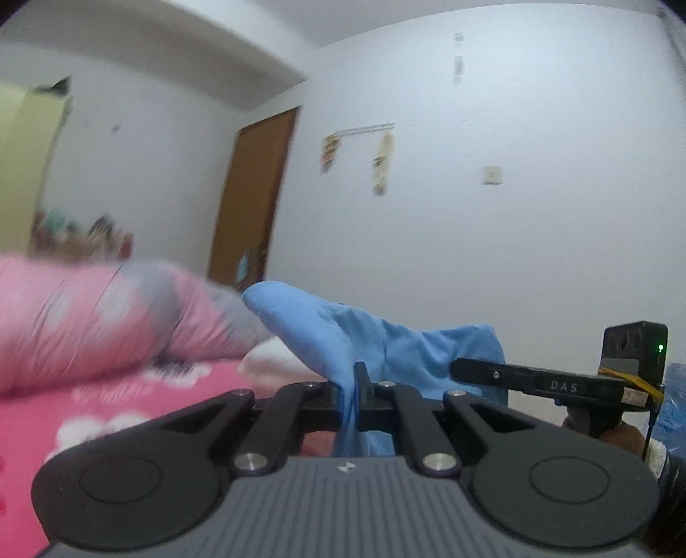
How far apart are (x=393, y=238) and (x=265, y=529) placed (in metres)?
1.643

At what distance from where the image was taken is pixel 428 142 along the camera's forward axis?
59.67 inches

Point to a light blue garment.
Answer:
(386, 344)

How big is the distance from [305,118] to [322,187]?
2.233 feet

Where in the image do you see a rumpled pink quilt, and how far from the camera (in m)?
(86, 318), 0.543 m

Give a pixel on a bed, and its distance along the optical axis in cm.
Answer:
(129, 408), 53.1 cm

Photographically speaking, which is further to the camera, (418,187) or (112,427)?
(418,187)

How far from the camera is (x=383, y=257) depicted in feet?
5.457

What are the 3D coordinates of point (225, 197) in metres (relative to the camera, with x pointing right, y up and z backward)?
(-1.089, 0.884, -2.697)

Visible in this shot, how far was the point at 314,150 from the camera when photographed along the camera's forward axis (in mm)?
2045

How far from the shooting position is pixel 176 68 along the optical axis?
2.034 m

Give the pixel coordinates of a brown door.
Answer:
(253, 193)

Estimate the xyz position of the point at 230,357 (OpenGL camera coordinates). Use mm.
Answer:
(-384, -212, -1009)

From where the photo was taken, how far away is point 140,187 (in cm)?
213.8

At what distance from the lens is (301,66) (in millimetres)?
2088

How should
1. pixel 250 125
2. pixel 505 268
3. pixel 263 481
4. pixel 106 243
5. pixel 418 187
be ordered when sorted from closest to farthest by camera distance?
pixel 263 481 → pixel 505 268 → pixel 418 187 → pixel 106 243 → pixel 250 125

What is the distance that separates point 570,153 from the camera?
106.6cm

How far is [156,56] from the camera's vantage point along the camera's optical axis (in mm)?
1842

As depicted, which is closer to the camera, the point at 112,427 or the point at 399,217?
the point at 112,427

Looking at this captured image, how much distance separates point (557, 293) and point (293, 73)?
7.917 feet

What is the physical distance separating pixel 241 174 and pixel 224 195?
0.301m
